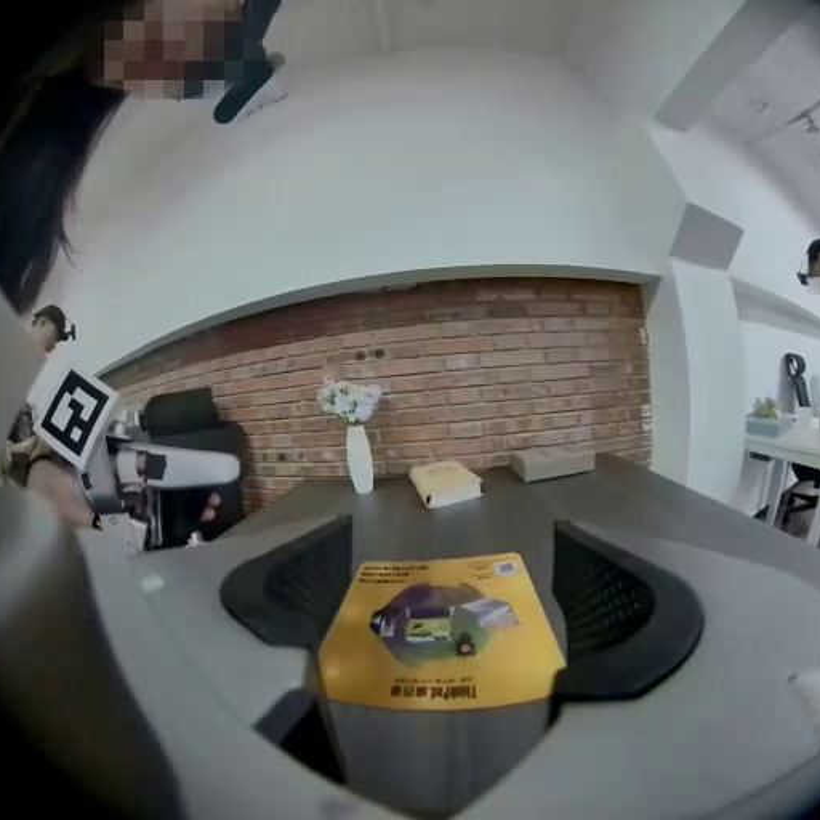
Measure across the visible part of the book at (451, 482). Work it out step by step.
Physical size ~ 17.1 cm
Endpoints: (417, 488), (479, 478)
Apparent size = sqrt((479 - 417)**2 + (488 - 478)**2) = 63 px
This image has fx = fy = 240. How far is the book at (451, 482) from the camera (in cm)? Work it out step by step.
Distance = focal length * physical size / apparent size = 240 * 17.1 / 63 = 65.1 cm
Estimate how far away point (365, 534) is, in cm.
47.8
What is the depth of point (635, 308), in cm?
78.5
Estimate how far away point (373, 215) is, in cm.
63.5
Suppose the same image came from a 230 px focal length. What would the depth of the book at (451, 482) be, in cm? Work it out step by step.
Distance = focal length * physical size / apparent size = 230 * 17.1 / 63 = 62.4 cm
